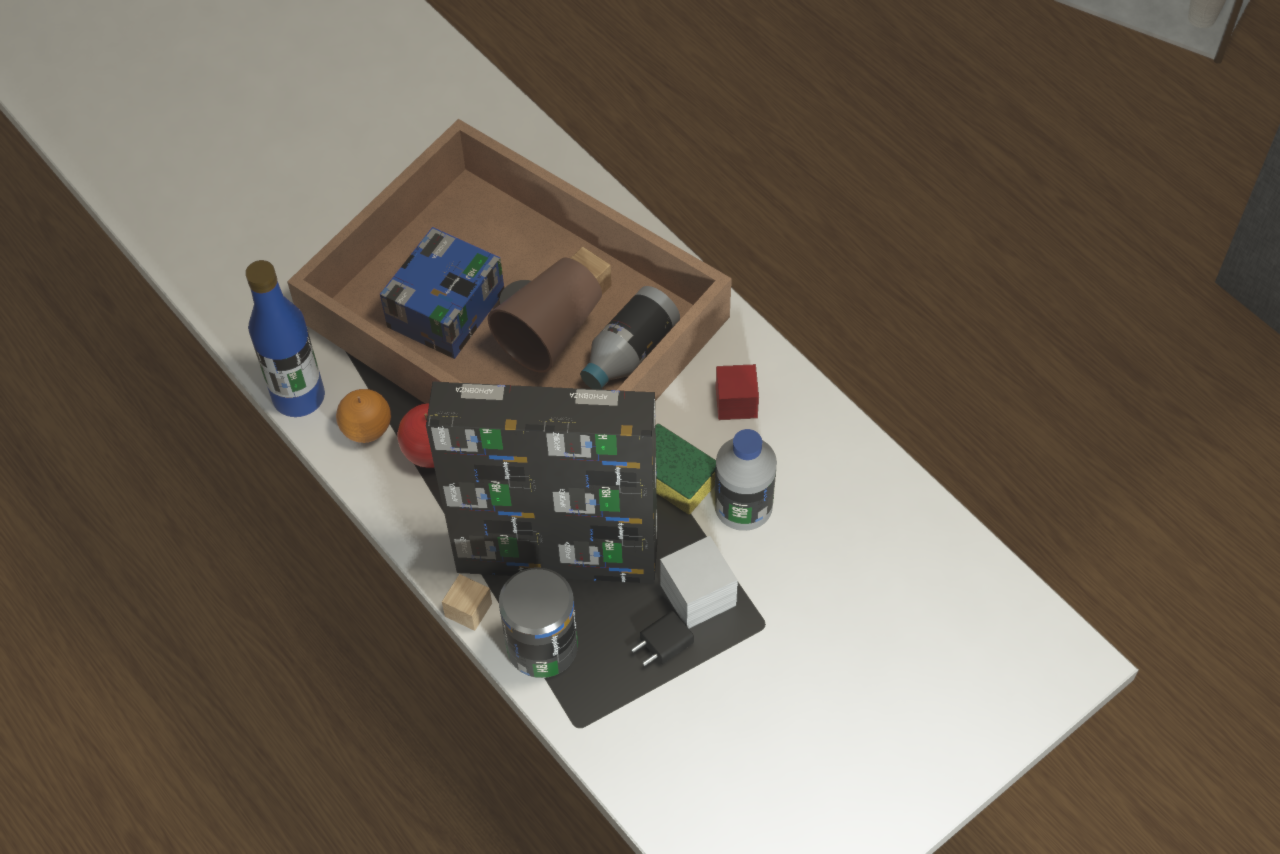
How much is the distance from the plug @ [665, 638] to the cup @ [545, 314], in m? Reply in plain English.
It's about 0.38 metres.
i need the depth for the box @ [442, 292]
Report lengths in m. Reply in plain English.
Depth: 2.09 metres.
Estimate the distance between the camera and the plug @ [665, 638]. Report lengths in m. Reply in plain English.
Approximately 1.91 metres.
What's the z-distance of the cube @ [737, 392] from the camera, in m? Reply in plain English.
Roughly 2.04 metres.
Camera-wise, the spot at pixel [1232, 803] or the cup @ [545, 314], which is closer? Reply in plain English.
The cup @ [545, 314] sits closer.
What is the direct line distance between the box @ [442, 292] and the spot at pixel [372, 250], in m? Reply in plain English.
I'd say 0.15 metres.
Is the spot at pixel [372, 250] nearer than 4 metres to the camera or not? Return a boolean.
true
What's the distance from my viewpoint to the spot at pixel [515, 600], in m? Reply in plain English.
Estimated at 1.84 metres.
